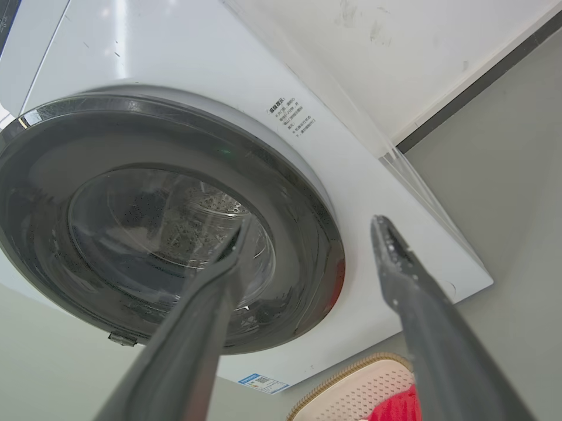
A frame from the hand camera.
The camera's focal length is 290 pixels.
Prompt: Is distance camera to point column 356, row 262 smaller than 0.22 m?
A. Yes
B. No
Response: B

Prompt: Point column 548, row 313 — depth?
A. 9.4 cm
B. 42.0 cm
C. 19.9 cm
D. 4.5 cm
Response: B

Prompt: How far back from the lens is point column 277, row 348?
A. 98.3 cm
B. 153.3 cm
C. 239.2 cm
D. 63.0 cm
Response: D

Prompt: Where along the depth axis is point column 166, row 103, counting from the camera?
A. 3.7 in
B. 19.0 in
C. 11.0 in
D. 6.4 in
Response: C

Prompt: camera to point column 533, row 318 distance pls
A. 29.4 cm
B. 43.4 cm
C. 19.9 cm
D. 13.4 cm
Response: B

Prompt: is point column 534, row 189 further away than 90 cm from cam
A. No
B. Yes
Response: A

